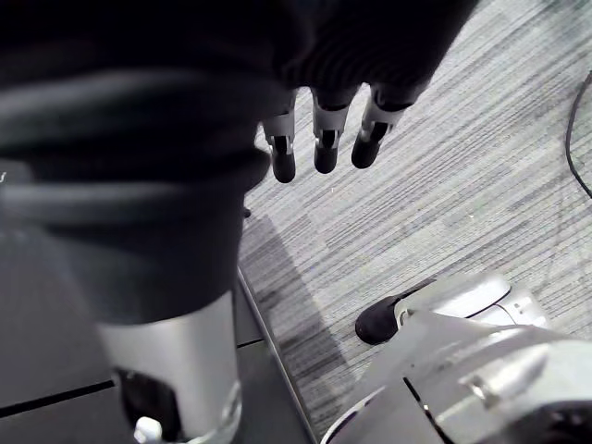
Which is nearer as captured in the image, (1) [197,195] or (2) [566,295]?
(1) [197,195]

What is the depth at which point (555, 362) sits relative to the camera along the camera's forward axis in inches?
4.60

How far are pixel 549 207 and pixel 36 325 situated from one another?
2.251ft

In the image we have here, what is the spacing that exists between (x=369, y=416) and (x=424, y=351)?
0.051m

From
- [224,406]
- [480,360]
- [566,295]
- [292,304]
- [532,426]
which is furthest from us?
[292,304]

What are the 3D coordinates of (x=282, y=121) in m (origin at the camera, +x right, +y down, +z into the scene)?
(-0.003, -0.049, 0.124)

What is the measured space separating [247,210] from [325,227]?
9.00 inches

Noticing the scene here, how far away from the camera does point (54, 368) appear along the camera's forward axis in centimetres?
15.9

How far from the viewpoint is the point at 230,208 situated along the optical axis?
5.7 centimetres

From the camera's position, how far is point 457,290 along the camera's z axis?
0.919 ft

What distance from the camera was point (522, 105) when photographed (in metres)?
0.520

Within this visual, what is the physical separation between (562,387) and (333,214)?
0.546 m

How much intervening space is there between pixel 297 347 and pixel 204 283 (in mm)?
617

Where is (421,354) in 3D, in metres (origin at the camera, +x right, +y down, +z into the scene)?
(0.081, 0.075, 0.169)

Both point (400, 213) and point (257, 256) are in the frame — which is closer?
point (400, 213)

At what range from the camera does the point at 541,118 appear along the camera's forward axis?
0.503 meters

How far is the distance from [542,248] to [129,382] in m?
0.621

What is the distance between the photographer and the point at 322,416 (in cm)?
56.9

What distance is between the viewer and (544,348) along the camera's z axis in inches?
4.86

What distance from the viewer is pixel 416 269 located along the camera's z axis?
547 millimetres

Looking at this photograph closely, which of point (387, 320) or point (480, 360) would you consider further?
point (387, 320)

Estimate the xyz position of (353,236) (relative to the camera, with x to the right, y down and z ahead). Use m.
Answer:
(0.144, 0.009, 0.614)

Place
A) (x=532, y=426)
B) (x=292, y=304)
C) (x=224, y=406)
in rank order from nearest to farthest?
(x=224, y=406), (x=532, y=426), (x=292, y=304)
